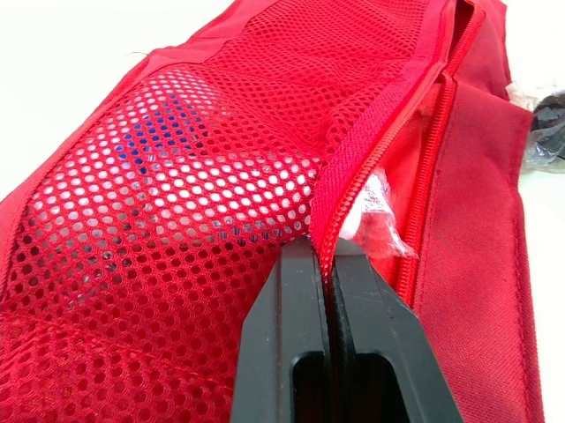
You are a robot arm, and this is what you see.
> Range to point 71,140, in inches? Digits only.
4.6
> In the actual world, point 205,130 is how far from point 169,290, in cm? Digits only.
5.6
